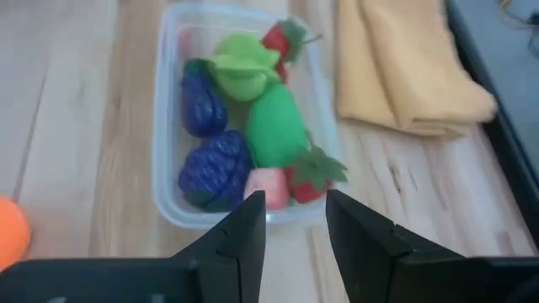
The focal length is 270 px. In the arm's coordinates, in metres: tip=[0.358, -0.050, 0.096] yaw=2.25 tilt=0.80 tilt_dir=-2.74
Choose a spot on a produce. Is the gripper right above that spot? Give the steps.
Produce: pixel (274, 127)
Spot straight below the gripper: (245, 233)
Offset right in the picture ≈ 0.009 m
Offset up in the picture ≈ 0.069 m
Picture right, in the arm's axes = (cos(yaw), sin(yaw)) = (cos(2.25), sin(2.25)) = (-0.628, 0.778)
Picture up, in the arm's axes = (-sin(yaw), cos(yaw)) = (-0.778, -0.628)
Move = offset right × picture right + offset up × picture up = 0.009 × (-0.628, 0.778) + 0.069 × (-0.778, -0.628) = (-0.059, -0.036) m
Goal = tip + move = (0.358, -0.050) + (-0.059, -0.036) = (0.299, -0.086) m
Distance to move = √((-0.059)² + (-0.036)²) = 0.069 m
Lined up (within 0.02 m)? 0.069 ≥ 0.02, so no
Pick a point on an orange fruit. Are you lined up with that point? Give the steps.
Orange fruit: pixel (15, 232)
Spot straight below the gripper: (245, 233)
Offset right in the picture ≈ -0.134 m
Offset up in the picture ≈ -0.007 m
Picture right, in the arm's axes = (cos(yaw), sin(yaw)) = (cos(2.25), sin(2.25)) = (-0.628, 0.778)
Picture up, in the arm's axes = (-sin(yaw), cos(yaw)) = (-0.778, -0.628)
Move = offset right × picture right + offset up × picture up = -0.134 × (-0.628, 0.778) + (-0.007) × (-0.778, -0.628) = (0.090, -0.100) m
Goal = tip + move = (0.358, -0.050) + (0.090, -0.100) = (0.448, -0.150) m
Distance to move = √(0.090² + (-0.100)²) = 0.135 m
Lined up (within 0.02 m)? 0.135 ≥ 0.02, so no
